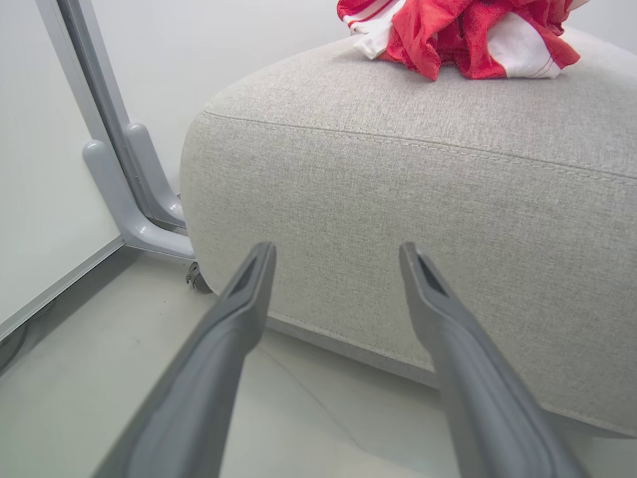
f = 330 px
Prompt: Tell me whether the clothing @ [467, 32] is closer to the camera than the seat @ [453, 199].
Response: No.

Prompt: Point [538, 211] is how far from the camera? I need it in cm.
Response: Somewhere near 19.8 centimeters.

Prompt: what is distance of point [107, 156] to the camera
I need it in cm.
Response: It's 52.9 centimeters away.

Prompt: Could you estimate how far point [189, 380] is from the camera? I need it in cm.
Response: Its depth is about 6.5 centimeters.

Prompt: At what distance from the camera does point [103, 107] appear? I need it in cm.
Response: Maybe 51.8 centimeters.

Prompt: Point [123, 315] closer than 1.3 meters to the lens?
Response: Yes.

